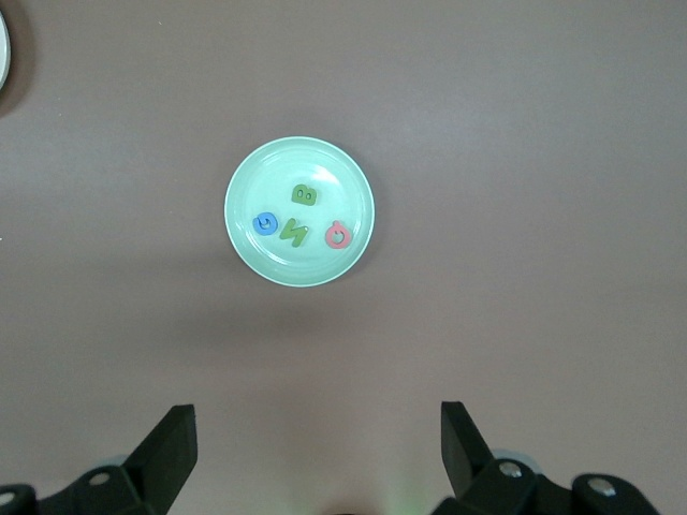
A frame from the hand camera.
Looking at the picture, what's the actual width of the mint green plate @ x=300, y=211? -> around 19.9 cm
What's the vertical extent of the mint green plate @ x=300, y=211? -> around 2.2 cm
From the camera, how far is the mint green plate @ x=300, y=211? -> around 57.0 cm
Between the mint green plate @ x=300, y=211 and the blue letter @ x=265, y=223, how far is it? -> around 5.0 cm
